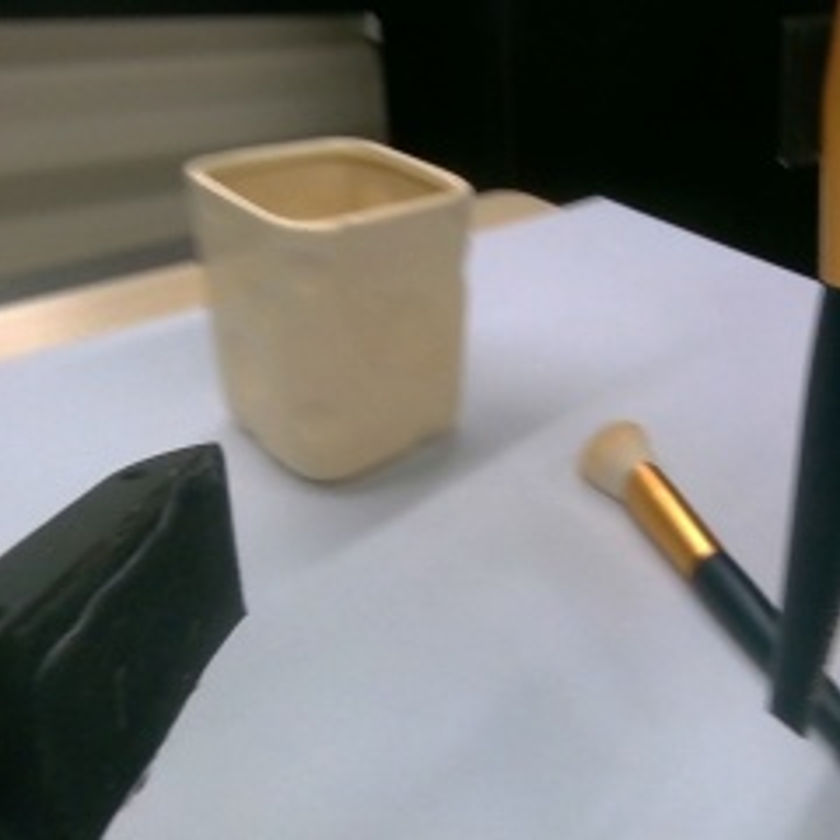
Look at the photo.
Suppose you trimmed away the left half of the picture. Would most of the gold ferrule at [680, 533] remain?
[A] no [B] yes
[B] yes
If x-coordinates increased from the right edge toward the left edge, would the cup at [309, 355] have a higher x-coordinate than the gold ferrule at [680, 533]?
[A] yes [B] no
[A] yes
If you stuck a marker halfway between the small brush at [617, 463] and the cup at [309, 355], which side of the marker would the small brush at [617, 463] be on, left or right?
[A] right [B] left
[A] right
Does the left half of the photo contain more or less of the small brush at [617, 463] than the right half?
[A] more [B] less
[B] less
